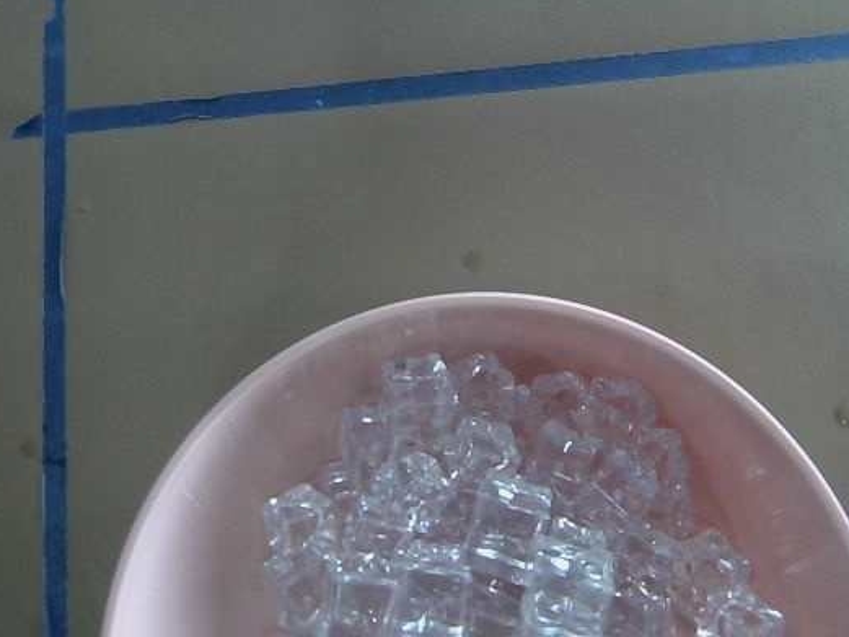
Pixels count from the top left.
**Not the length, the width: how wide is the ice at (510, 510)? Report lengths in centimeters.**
2.1 centimeters

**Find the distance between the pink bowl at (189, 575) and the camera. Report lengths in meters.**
0.224 meters

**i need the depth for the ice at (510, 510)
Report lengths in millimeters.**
245 millimeters

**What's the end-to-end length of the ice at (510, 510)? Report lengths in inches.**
1.3 inches

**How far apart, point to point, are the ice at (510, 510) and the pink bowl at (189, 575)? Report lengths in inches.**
3.9 inches

